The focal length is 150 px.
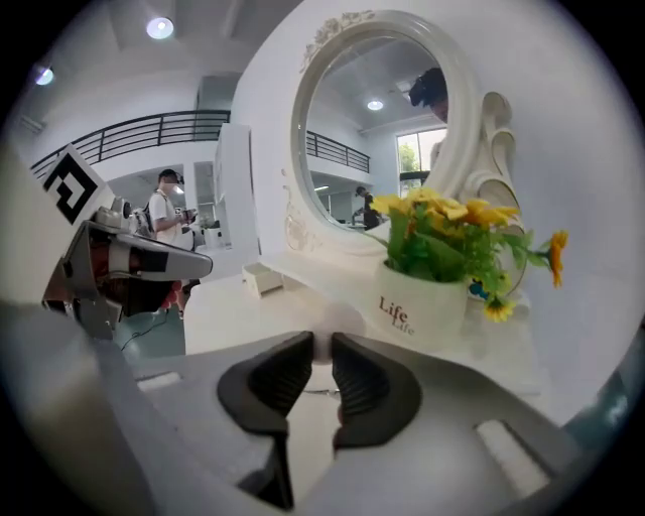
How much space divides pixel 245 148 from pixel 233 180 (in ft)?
1.073

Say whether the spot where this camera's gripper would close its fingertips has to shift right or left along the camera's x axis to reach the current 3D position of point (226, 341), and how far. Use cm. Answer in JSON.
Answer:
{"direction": "left", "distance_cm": 20.4}

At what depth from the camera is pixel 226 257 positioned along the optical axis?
1216 millimetres

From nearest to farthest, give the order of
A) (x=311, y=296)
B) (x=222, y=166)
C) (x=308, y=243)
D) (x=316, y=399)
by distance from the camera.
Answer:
1. (x=316, y=399)
2. (x=311, y=296)
3. (x=308, y=243)
4. (x=222, y=166)

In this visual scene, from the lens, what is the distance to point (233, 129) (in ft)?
3.247

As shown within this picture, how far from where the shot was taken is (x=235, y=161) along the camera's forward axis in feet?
3.563

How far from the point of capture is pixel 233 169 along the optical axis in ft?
3.593

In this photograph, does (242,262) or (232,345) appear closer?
(232,345)

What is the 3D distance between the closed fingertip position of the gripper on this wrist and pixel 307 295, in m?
0.353

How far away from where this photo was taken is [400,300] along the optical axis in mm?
145

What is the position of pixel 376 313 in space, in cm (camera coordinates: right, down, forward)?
(6.5, 6.9, 17.7)

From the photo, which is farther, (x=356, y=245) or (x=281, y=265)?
(x=281, y=265)

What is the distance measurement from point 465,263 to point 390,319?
0.096 m

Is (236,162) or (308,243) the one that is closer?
(308,243)

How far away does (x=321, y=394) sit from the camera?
0.563ft

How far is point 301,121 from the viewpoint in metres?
0.417

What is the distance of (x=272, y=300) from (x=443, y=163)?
0.496 meters

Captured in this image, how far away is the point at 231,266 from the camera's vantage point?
1256 millimetres

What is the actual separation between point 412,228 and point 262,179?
1153mm

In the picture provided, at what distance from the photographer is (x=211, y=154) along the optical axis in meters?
2.209

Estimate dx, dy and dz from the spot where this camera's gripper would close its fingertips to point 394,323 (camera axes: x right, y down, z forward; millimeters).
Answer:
(84, 18, 45)

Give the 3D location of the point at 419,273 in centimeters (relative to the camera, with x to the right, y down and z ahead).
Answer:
(9.5, 1.5, 13.6)

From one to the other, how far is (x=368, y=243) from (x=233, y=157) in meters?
1.445

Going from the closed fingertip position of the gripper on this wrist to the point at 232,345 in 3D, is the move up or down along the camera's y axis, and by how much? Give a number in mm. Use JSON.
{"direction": "down", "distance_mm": 126}

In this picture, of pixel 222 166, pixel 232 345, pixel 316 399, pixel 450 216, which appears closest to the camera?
pixel 450 216

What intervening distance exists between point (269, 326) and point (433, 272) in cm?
33.4

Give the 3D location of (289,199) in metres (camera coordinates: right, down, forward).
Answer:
(-0.126, -0.217, 0.526)
